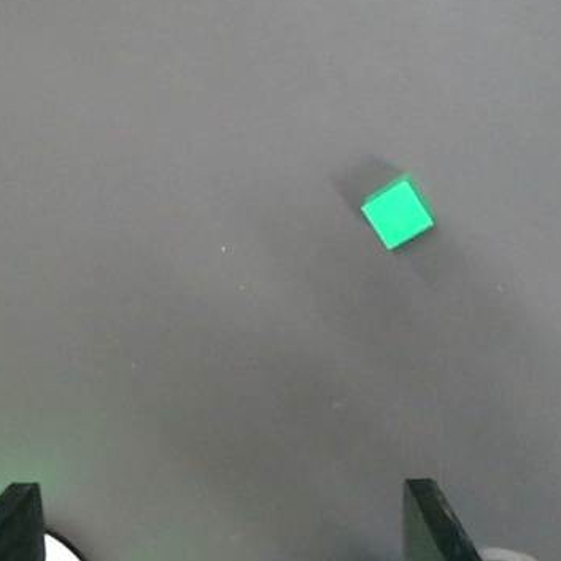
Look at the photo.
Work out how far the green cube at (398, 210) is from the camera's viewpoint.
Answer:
About 41.7 cm
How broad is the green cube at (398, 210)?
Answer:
About 3.8 cm
